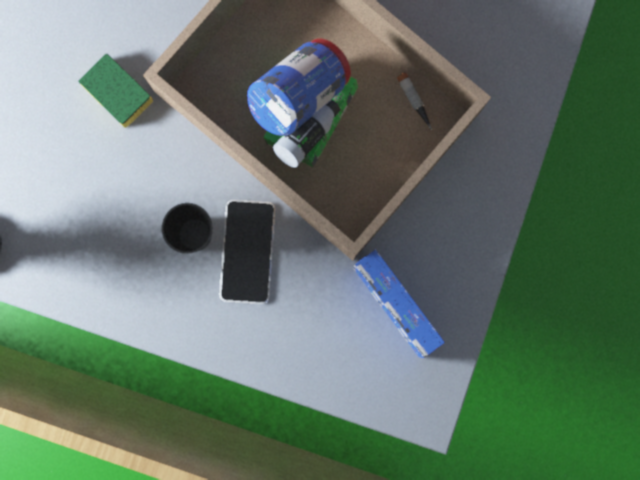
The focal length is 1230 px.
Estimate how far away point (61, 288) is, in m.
1.856
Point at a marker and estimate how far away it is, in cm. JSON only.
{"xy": [413, 97], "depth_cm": 186.0}
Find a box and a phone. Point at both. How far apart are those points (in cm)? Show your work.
Box: at (398, 304), depth ≈ 175.9 cm
Phone: at (247, 252), depth ≈ 185.2 cm
Offset in the image plane ≈ 23.4 cm
Depth offset = 185.2 − 175.9 = 9.3 cm
Straight-line distance = √(offset in the image plane² + depth offset²) = √(23.4² + 9.3²) = 25.2 cm
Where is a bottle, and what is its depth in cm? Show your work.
Location: (306, 135)
Opposite edges: (281, 159), (336, 104)
Size in the image = √((336 − 281)² + (159 − 104)²) = 78 px
Real size ≈ 11.5 cm
Depth = focal length × real size ÷ size in the image = 1230 × 11.5 ÷ 78 = 181.3 cm
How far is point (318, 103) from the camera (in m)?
1.709
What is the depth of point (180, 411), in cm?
242.9
